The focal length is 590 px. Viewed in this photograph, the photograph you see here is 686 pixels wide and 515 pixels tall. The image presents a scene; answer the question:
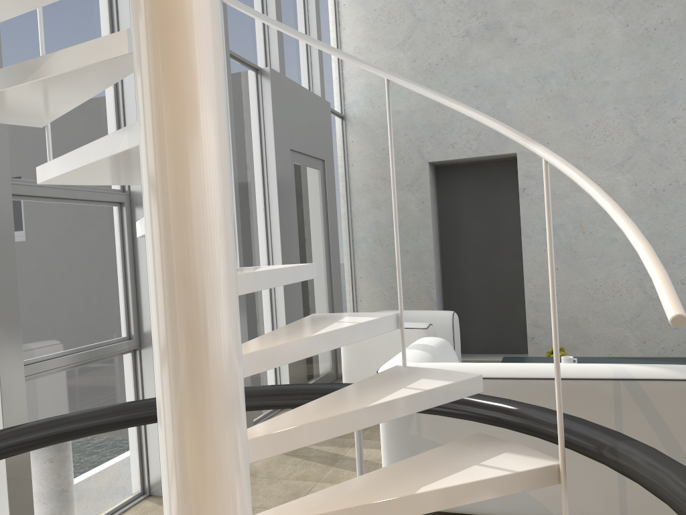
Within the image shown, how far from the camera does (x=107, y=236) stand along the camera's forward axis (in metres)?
3.02

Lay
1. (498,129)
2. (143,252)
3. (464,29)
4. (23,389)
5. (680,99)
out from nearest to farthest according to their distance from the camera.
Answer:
(498,129) < (23,389) < (143,252) < (680,99) < (464,29)

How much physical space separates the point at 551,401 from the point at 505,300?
162 inches

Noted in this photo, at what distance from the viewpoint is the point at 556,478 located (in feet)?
5.56

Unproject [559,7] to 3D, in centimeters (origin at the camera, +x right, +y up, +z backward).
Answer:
(211, 243, -580)

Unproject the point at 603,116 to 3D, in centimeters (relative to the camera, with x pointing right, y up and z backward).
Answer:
(250, 135, -570)

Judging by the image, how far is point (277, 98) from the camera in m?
4.74

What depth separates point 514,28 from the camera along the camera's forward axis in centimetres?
594

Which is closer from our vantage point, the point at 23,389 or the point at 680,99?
the point at 23,389

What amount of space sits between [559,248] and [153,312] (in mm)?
5233

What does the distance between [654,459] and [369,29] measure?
5.83 meters

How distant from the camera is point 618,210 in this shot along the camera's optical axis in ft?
4.44

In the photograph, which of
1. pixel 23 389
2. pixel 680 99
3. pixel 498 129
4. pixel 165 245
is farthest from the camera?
pixel 680 99

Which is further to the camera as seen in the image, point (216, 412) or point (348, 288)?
point (348, 288)

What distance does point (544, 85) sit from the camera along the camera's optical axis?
19.3 ft

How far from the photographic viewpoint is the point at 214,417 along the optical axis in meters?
1.29

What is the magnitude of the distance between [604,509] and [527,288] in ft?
12.5

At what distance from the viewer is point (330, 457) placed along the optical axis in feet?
11.7

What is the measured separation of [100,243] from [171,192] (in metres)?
1.89

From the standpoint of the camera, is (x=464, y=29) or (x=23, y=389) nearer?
(x=23, y=389)

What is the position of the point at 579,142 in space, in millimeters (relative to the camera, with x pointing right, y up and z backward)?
(2298, 1118, -5780)

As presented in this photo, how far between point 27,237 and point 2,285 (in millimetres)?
331

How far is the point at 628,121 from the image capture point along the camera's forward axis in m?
5.63
